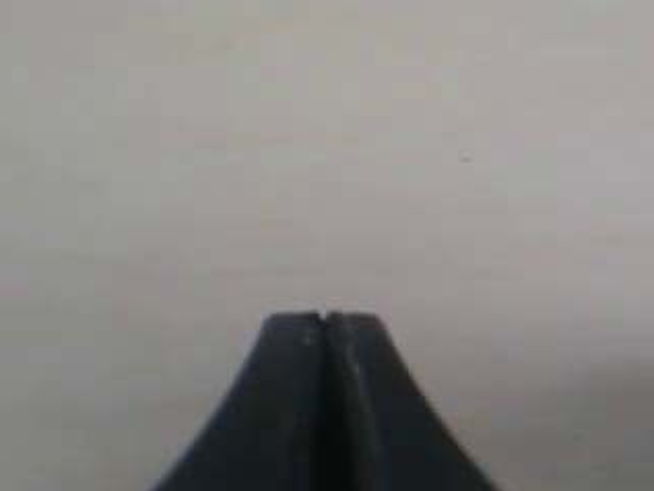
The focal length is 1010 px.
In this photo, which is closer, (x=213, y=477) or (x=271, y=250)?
(x=213, y=477)

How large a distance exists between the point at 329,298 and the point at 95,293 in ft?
0.340

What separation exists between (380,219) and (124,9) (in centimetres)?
19.4

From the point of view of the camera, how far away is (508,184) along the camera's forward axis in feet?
1.578

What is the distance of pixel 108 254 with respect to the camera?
46.8cm

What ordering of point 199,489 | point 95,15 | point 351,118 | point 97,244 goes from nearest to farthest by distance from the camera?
point 199,489
point 97,244
point 351,118
point 95,15

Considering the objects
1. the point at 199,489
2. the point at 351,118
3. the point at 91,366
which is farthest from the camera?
the point at 351,118

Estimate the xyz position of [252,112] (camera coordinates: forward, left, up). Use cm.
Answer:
(50.8, 3.8, 6.7)

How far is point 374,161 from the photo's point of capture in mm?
489

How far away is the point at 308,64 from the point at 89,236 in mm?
143

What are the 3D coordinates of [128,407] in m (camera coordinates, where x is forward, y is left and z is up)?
(0.431, 0.082, -0.066)

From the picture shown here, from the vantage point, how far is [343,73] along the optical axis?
51.9cm

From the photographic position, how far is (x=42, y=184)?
1.604 ft

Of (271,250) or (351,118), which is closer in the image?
(271,250)

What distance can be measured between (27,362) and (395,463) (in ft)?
1.250

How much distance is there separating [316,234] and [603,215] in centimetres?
13.2

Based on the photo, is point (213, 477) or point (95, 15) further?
point (95, 15)

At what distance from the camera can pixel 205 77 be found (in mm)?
521

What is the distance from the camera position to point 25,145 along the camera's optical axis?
1.642ft

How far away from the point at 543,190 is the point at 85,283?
8.46 inches

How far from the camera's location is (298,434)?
0.091 metres

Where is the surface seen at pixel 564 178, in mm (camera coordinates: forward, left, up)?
(481, -112, 32)

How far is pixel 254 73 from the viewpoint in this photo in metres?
0.520
